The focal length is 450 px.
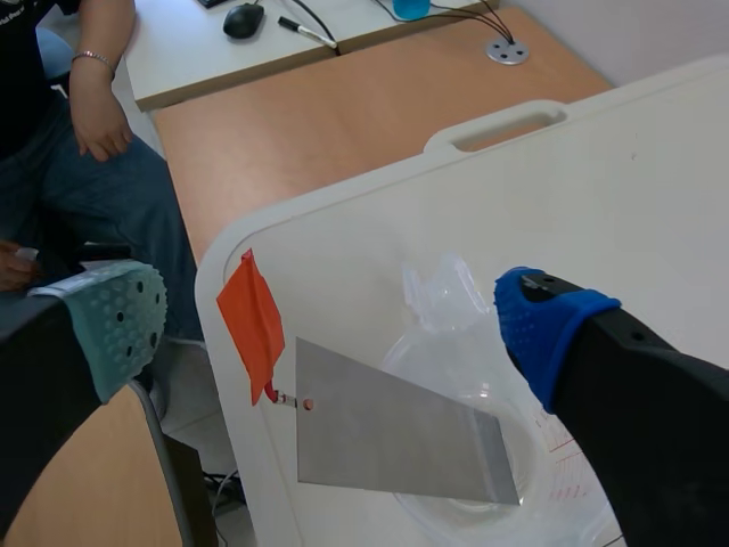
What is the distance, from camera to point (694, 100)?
37.6cm

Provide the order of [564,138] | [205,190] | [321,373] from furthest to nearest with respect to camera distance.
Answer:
[205,190] → [564,138] → [321,373]

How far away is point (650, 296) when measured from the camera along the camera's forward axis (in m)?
0.286

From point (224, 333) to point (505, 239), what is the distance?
0.645ft

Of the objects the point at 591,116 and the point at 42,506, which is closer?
the point at 591,116

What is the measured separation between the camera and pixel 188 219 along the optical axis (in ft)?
2.005

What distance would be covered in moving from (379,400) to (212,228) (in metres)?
0.504

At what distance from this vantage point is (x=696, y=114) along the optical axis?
1.205 ft

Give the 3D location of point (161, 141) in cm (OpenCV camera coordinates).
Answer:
(-32.3, -19.8, 67.9)

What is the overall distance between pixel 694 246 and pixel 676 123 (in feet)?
0.403

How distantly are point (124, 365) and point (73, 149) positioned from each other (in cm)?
101.4

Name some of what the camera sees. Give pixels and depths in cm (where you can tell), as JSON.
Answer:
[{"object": "clear beaker", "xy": [543, 492]}, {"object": "orange handle", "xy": [252, 319], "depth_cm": 10.4}, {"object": "grey metal plate", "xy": [387, 439], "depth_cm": 15.7}, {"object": "person", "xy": [103, 127], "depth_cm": 75.2}]

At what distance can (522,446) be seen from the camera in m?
0.241

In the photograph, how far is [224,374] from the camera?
0.868 feet

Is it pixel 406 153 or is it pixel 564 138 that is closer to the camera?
pixel 564 138

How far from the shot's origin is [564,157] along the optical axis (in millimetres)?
346

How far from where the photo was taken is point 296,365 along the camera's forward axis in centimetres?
13.8

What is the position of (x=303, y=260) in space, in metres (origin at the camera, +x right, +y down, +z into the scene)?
(-0.046, -0.007, 0.302)
